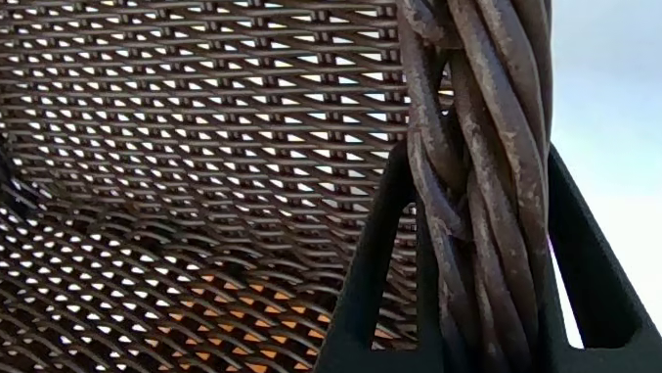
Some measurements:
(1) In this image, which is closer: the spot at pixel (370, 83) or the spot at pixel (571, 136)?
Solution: spot at pixel (370, 83)
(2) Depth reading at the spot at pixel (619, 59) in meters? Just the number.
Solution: 0.297
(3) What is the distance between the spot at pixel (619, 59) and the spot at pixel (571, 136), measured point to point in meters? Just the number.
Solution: 0.051
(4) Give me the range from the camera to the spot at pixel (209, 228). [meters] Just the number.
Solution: 0.244
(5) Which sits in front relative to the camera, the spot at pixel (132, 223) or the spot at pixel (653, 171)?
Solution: spot at pixel (132, 223)
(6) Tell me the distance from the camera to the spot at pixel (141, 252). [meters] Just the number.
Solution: 0.250
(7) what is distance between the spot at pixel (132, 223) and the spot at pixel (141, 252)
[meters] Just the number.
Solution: 0.017
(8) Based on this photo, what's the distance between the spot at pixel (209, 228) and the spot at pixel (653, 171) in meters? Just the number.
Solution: 0.225
